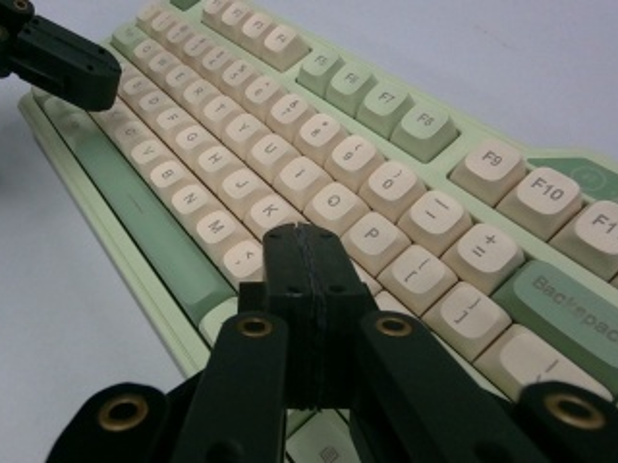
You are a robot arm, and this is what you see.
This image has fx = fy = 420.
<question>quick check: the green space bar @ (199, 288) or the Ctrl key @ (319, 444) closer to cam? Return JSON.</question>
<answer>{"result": "Ctrl key"}</answer>
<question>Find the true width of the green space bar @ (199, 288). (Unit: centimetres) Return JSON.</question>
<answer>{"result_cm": 1.7}</answer>
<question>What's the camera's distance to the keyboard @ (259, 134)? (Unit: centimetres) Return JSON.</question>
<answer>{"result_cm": 17.9}</answer>
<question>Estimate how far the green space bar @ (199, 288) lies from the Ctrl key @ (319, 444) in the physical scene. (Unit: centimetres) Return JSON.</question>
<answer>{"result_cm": 6.3}</answer>
